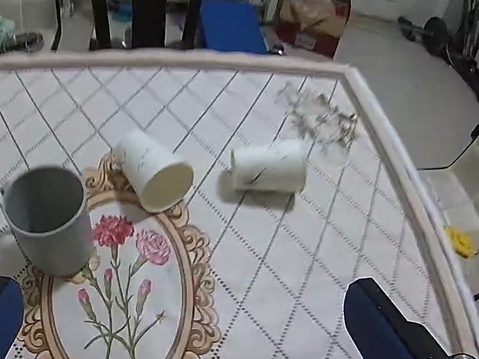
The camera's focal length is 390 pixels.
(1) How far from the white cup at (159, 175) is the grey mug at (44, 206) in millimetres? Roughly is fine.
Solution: ~133 mm
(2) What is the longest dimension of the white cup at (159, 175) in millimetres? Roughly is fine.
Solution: ~104 mm
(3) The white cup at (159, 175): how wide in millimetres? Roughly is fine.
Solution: ~65 mm
